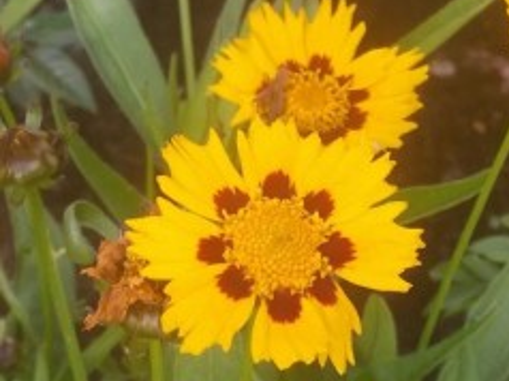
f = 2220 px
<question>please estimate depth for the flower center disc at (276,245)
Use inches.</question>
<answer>About 14.8 inches</answer>
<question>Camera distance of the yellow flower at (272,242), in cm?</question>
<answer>About 37.6 centimetres</answer>
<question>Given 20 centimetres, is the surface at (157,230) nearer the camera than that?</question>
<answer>Nope</answer>
